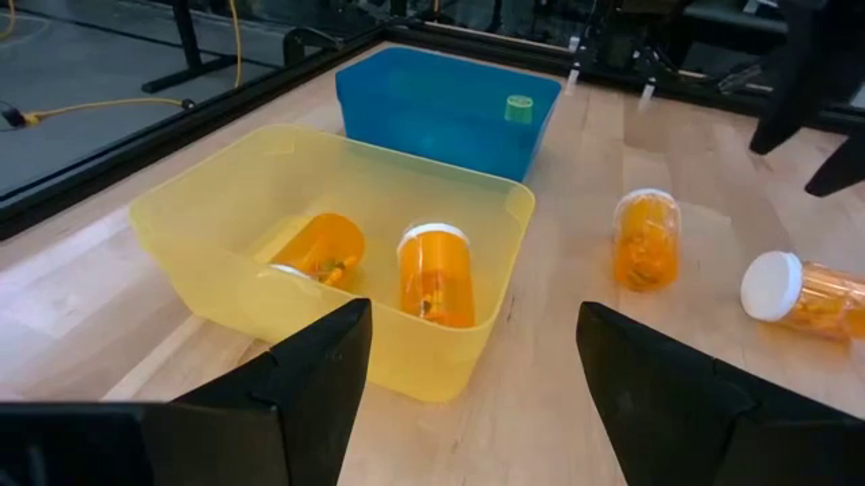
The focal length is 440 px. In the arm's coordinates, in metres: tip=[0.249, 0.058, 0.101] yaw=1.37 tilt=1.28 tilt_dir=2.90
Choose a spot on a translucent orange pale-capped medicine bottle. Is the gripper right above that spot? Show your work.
Translucent orange pale-capped medicine bottle: at (800, 294)
Where the gripper would land: below the image
Offset right in the image ~ 0.228 m
Offset up in the image ~ 0.123 m
Image right, in the arm's axes = (cos(yaw), sin(yaw)) = (cos(1.37), sin(1.37)) = (0.199, 0.980)
Image up, in the arm's axes = (-sin(yaw), cos(yaw)) = (-0.980, 0.199)
Move = offset right * image right + offset up * image up = 0.228 * (0.199, 0.980) + 0.123 * (-0.980, 0.199) = (-0.075, 0.248) m
Target = tip + move = (0.249, 0.058) + (-0.075, 0.248) = (0.174, 0.306) m
Distance to move = sqrt((-0.075)**2 + 0.248**2) = 0.259 m
Lined up (within 0.02 m)? 0.259 >= 0.02, so no
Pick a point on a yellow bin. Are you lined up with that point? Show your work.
Yellow bin: at (218, 220)
Where the gripper would land: below the image
Offset right in the image ~ -0.135 m
Offset up in the image ~ 0.146 m
Image right, in the arm's axes = (cos(yaw), sin(yaw)) = (cos(1.37), sin(1.37)) = (0.199, 0.980)
Image up, in the arm's axes = (-sin(yaw), cos(yaw)) = (-0.980, 0.199)
Move = offset right * image right + offset up * image up = -0.135 * (0.199, 0.980) + 0.146 * (-0.980, 0.199) = (-0.170, -0.103) m
Target = tip + move = (0.249, 0.058) + (-0.170, -0.103) = (0.079, -0.045) m
Distance to move = sqrt((-0.170)**2 + (-0.103)**2) = 0.199 m
Lined up (within 0.02 m)? 0.199 >= 0.02, so no
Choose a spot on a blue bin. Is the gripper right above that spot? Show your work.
Blue bin: at (452, 87)
Where the gripper would land: below the image
Offset right in the image ~ 0.014 m
Offset up in the image ~ 0.399 m
Image right, in the arm's axes = (cos(yaw), sin(yaw)) = (cos(1.37), sin(1.37)) = (0.199, 0.980)
Image up, in the arm's axes = (-sin(yaw), cos(yaw)) = (-0.980, 0.199)
Move = offset right * image right + offset up * image up = 0.014 * (0.199, 0.980) + 0.399 * (-0.980, 0.199) = (-0.388, 0.093) m
Target = tip + move = (0.249, 0.058) + (-0.388, 0.093) = (-0.139, 0.151) m
Distance to move = sqrt((-0.388)**2 + 0.093**2) = 0.399 m
Lined up (within 0.02 m)? 0.399 >= 0.02, so no
